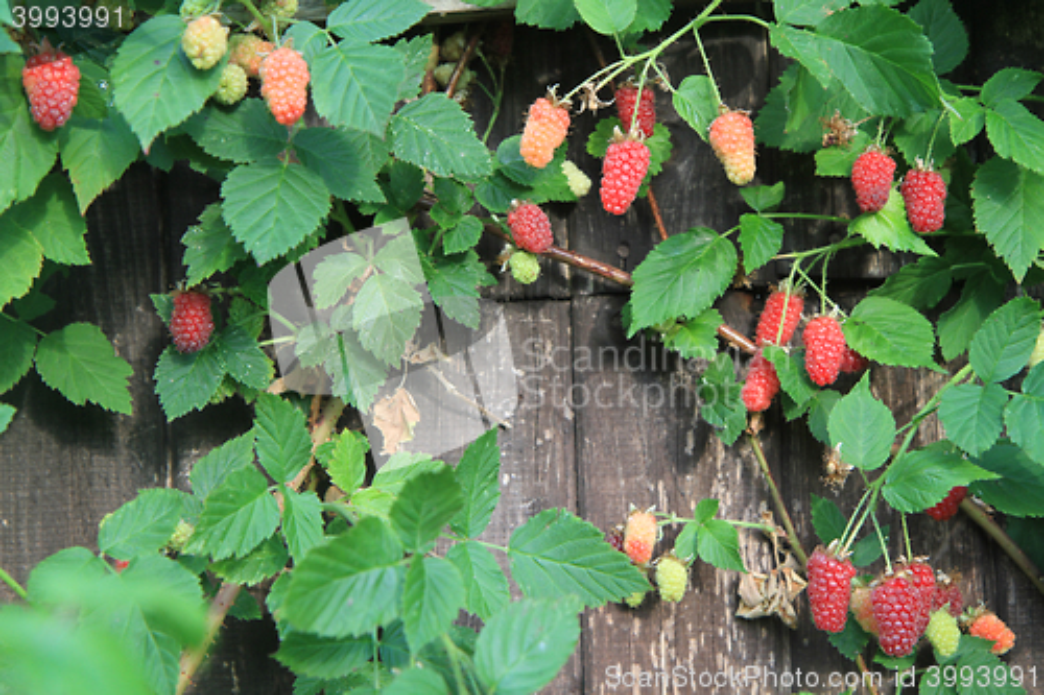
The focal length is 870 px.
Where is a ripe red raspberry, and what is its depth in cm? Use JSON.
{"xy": [51, 86], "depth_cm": 30.2}
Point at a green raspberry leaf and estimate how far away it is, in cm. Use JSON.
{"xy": [571, 560], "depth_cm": 29.4}
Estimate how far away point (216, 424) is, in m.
0.402
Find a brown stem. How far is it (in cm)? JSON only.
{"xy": [777, 499], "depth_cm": 39.3}
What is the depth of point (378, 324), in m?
0.345
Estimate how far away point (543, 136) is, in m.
0.340
